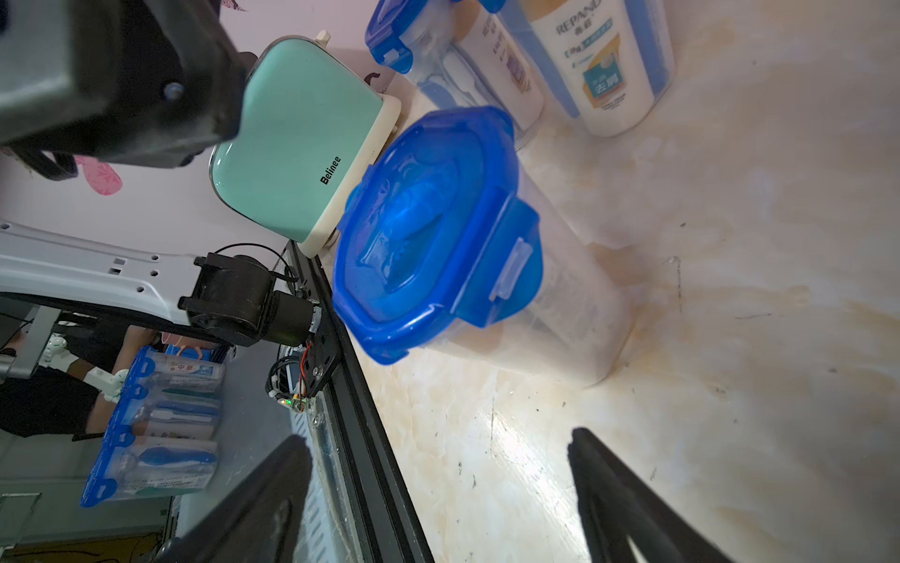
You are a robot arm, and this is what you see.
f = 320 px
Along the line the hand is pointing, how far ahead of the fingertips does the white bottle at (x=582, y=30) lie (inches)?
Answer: 5.7
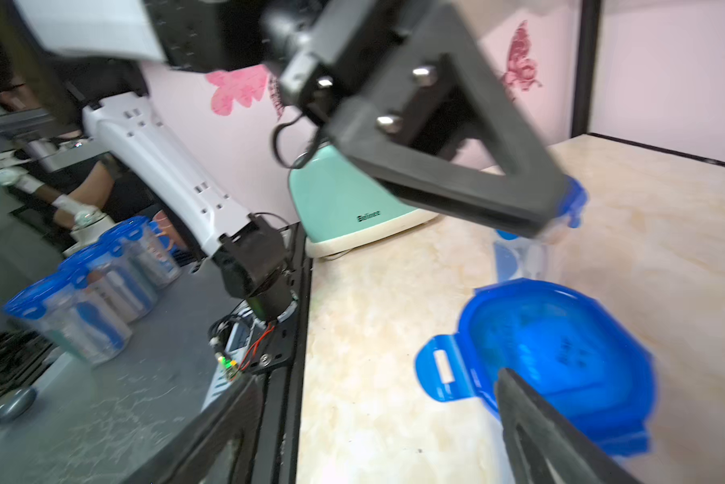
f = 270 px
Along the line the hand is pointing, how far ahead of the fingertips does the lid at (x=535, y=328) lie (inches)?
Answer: 2.0
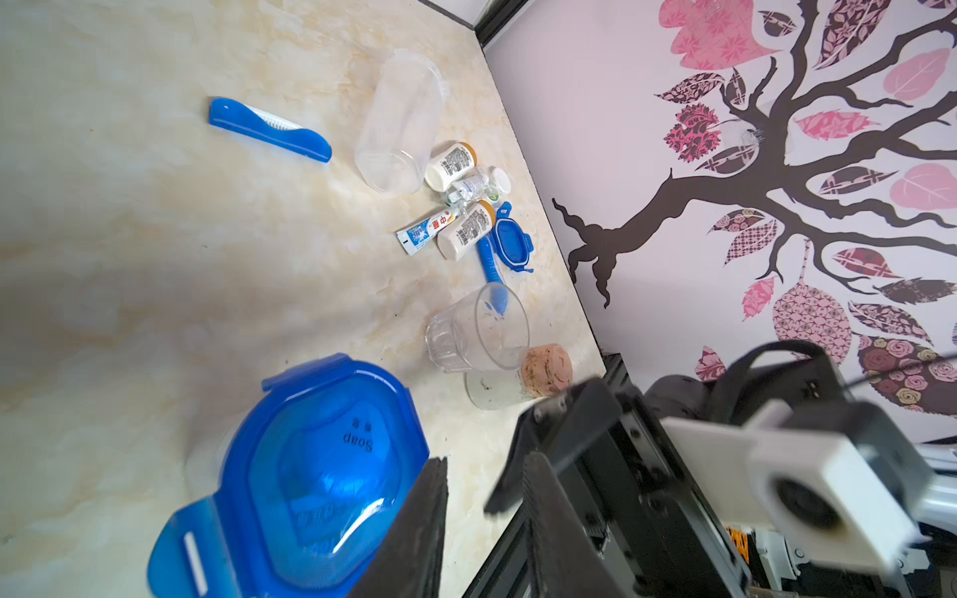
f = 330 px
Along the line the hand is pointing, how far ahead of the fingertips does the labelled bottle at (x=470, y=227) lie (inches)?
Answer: 14.9
